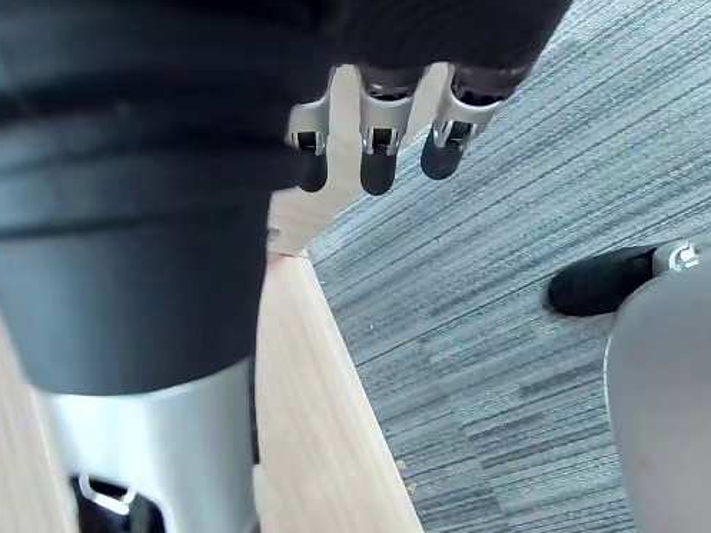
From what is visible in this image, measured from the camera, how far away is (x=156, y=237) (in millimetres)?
49

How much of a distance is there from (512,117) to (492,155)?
53mm

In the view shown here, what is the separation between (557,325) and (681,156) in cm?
23.4

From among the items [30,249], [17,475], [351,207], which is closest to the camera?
[30,249]

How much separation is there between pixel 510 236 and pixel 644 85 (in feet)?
0.740

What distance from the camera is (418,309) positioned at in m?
0.647

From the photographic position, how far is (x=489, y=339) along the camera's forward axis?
0.601 m

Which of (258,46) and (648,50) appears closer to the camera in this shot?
(258,46)

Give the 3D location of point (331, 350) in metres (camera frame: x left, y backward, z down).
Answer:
(0.038, -0.649, 0.129)

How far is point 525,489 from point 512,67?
0.602 metres

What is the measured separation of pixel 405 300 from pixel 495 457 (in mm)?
244

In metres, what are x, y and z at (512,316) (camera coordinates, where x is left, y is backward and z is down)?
(-0.206, -0.590, 0.067)

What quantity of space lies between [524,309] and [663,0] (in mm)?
396

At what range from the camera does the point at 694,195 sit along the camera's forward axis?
1.714 feet

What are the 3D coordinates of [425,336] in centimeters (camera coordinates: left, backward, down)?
(-10.1, -63.9, 10.4)

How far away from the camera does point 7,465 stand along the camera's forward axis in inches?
11.75

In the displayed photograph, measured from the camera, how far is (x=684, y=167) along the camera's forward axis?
528 mm

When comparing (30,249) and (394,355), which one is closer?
(30,249)

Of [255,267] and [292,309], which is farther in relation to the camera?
[292,309]

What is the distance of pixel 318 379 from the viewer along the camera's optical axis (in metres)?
0.626

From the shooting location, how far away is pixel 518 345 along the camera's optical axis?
585 millimetres

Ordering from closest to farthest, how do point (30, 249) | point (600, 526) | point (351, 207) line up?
point (30, 249), point (600, 526), point (351, 207)

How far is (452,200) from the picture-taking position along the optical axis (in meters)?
0.638
